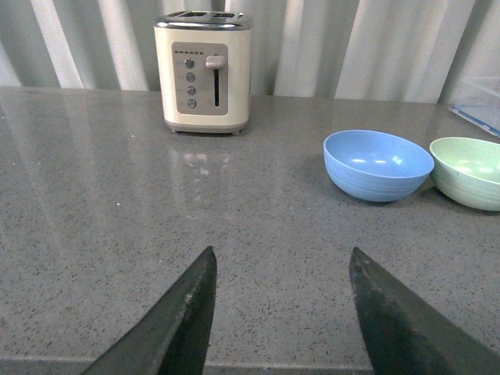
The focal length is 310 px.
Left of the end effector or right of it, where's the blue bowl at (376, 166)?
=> I'd say right.
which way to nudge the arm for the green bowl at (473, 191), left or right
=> Right!
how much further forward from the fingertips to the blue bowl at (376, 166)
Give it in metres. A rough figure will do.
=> Still 0.32 m.
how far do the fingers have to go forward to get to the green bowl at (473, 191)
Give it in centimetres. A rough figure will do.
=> Around 23 cm to go.
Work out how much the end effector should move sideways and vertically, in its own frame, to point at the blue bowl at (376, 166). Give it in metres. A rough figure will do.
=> The in-plane displacement from the gripper axis to the blue bowl at (376, 166) amounts to 0.17 m right and 0.12 m down.
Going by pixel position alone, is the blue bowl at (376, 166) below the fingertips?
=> No.
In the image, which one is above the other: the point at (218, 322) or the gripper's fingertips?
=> The gripper's fingertips appear above the point at (218, 322) in the image.
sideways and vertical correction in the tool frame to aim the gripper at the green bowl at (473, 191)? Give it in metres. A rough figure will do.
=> It's 0.25 m right and 0.11 m down in the gripper's frame.
